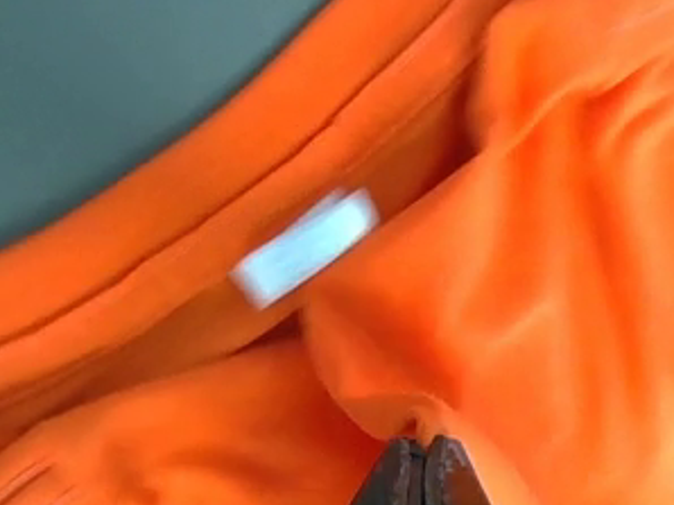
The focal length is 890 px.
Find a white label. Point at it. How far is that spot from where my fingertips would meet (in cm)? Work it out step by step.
Where the fingertips would meet: pixel (424, 459), depth ≈ 14.9 cm
White label: pixel (306, 245), depth ≈ 16.8 cm
Forward = object depth − fingertip depth = 16.8 − 14.9 = 1.9 cm
Right of the fingertips ≈ -2.2 cm
Down from the fingertips ≈ -3.8 cm
Distance = √(forward² + right² + down²) = √(1.9² + (-2.2)² + (-3.8)²) = 4.8 cm
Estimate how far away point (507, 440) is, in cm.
21.4
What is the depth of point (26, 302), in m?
0.15
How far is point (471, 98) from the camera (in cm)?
17.0
